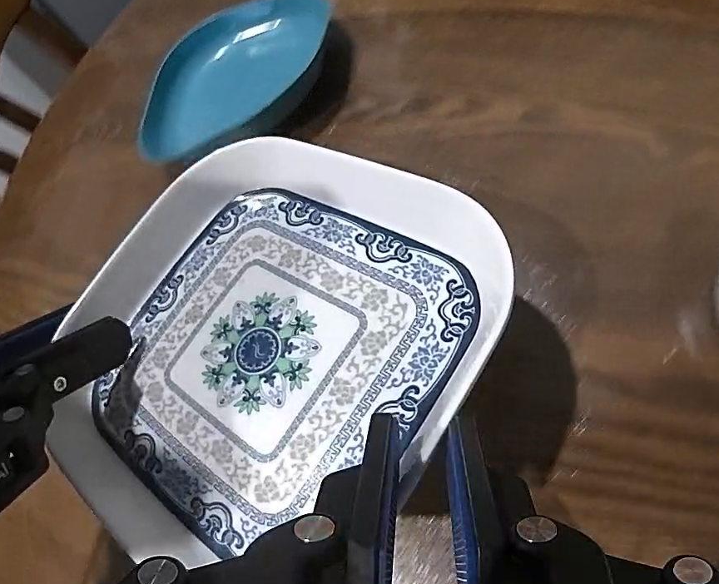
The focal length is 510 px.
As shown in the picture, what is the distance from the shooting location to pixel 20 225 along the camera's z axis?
366 millimetres

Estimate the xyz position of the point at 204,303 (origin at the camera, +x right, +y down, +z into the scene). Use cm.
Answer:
(-5.8, 0.4, 18.5)

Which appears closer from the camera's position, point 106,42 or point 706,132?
point 706,132

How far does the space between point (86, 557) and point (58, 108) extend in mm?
404

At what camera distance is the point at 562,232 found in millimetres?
203

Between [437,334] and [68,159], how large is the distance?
36.8 cm

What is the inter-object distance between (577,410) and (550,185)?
0.327ft

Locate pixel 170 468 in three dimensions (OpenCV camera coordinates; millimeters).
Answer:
(-64, 57, 155)

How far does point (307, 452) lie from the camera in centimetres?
14.4

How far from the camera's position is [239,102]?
30.3 cm

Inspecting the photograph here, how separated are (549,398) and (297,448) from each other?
0.317 feet

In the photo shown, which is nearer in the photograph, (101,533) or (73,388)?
(73,388)

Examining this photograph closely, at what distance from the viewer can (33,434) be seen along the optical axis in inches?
4.46

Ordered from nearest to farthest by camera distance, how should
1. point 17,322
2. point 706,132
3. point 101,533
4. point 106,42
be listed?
point 706,132, point 101,533, point 17,322, point 106,42

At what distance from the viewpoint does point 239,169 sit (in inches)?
7.91

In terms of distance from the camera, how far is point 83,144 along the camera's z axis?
0.369 m

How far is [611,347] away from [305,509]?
0.415 feet

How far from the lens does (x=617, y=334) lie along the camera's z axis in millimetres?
180

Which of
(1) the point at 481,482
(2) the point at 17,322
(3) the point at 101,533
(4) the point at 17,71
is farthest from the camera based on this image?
(4) the point at 17,71

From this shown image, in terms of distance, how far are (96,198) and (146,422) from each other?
0.749 ft

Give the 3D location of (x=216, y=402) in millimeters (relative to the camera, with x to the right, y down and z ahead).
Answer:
(-47, 36, 162)

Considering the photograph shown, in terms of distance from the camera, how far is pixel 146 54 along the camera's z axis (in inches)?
15.35

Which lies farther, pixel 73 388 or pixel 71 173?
pixel 71 173
